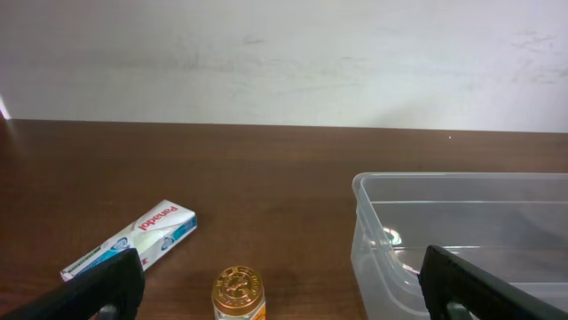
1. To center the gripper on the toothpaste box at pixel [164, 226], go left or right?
That's left.
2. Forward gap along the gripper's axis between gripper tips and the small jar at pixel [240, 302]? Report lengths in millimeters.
Still 75 millimeters.
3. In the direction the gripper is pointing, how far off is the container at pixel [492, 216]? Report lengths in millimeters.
185 millimeters.
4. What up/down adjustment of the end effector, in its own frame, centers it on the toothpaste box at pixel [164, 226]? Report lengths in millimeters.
The up/down move of the end effector in its own frame that lines it up with the toothpaste box at pixel [164, 226] is 129 millimeters down.
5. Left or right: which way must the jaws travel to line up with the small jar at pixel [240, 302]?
Left.
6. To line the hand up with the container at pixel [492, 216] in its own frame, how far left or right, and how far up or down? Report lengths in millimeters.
Aligning the claw with the container at pixel [492, 216] in the gripper frame takes 227 millimeters to the right and 121 millimeters down.
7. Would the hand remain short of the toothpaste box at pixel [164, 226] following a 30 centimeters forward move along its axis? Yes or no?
No
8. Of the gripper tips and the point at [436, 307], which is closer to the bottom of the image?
The point at [436, 307] is nearer the bottom of the image than the gripper tips.
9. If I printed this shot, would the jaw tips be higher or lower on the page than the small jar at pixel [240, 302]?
In the shot, the jaw tips appear higher than the small jar at pixel [240, 302].
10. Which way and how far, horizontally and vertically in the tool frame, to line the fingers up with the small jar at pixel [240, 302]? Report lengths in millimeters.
To line the gripper up with the small jar at pixel [240, 302] in its own frame, it should move 33 millimeters to the left and 117 millimeters down.
